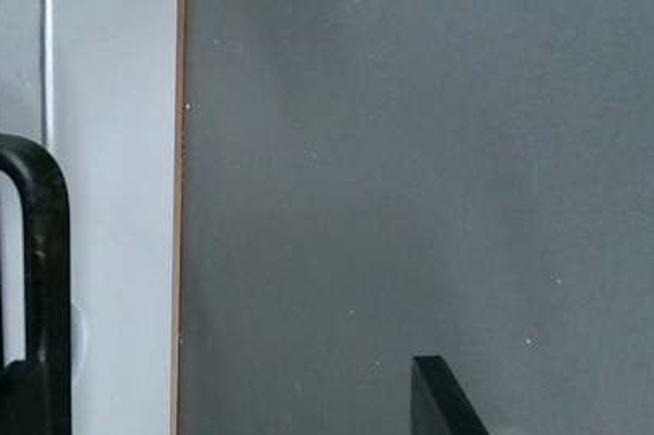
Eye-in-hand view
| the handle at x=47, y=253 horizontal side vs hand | Left |
